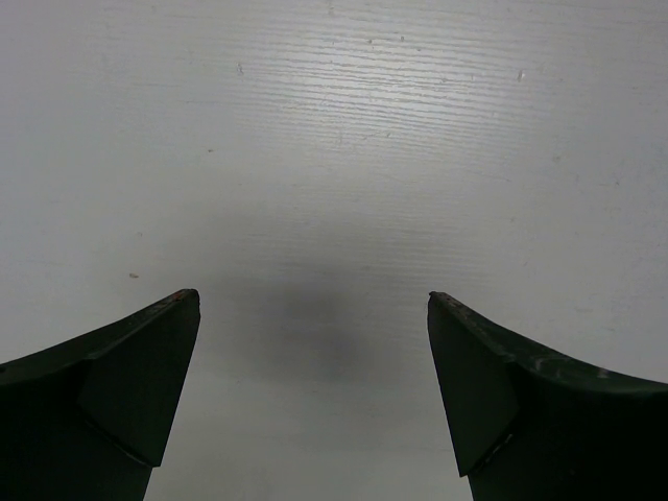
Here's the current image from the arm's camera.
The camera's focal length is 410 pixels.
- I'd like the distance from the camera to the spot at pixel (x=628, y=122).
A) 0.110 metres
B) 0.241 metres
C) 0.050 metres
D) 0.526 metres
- B
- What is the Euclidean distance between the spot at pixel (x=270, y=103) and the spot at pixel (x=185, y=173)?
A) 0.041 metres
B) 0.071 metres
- B
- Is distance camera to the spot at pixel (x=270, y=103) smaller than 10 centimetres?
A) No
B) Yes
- A
